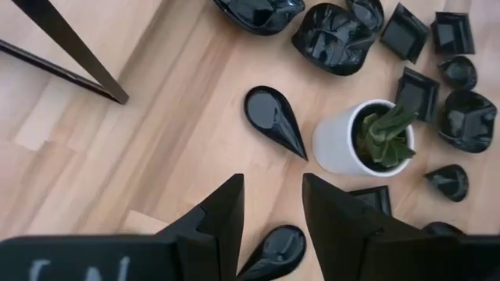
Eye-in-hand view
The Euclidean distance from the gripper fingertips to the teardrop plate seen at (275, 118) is 175 millimeters.
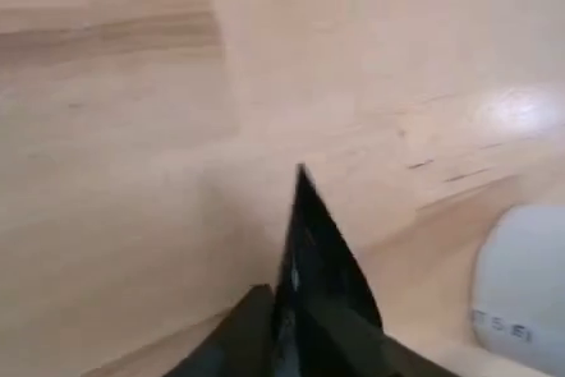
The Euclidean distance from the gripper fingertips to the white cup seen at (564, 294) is 114 millimeters.
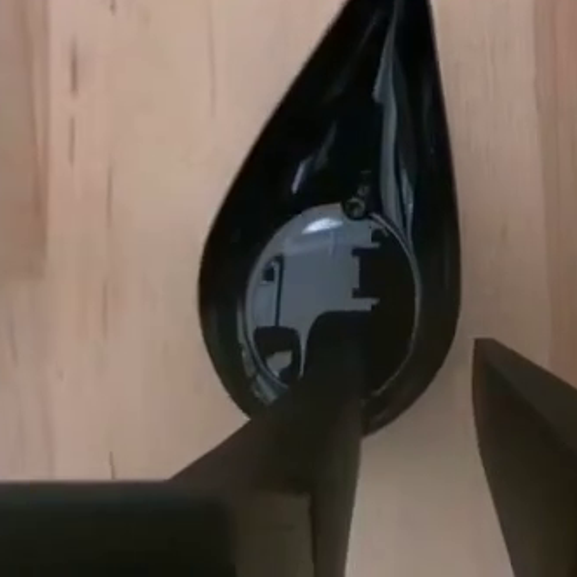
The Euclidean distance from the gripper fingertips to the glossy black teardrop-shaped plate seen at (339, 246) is 30 millimeters.
